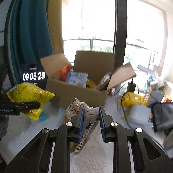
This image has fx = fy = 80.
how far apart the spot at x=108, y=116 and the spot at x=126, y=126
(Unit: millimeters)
Close to 264 millimeters.
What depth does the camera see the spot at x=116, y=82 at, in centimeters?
The camera is 27.8 centimeters from the spot at x=116, y=82.
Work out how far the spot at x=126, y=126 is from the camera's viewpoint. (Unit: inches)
Somewhere near 10.8 inches.
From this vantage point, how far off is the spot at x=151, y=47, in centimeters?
Close to 137.2 centimeters.
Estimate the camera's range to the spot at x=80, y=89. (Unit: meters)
Around 0.296 meters.
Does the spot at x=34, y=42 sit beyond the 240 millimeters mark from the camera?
yep
